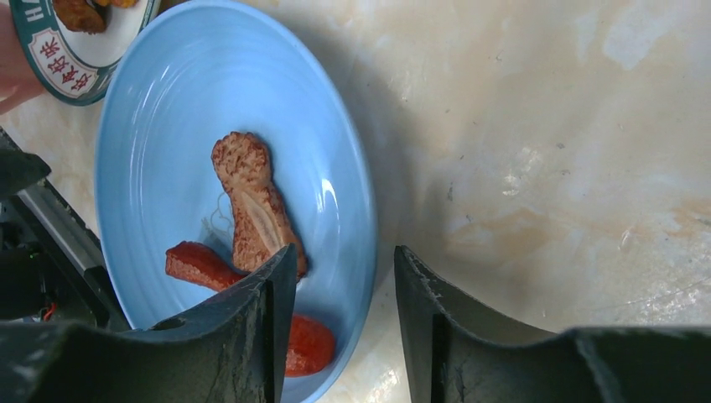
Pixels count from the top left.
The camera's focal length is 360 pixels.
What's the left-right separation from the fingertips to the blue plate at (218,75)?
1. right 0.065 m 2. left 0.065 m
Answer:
2
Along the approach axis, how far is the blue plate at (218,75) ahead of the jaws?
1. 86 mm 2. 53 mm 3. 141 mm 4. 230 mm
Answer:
1
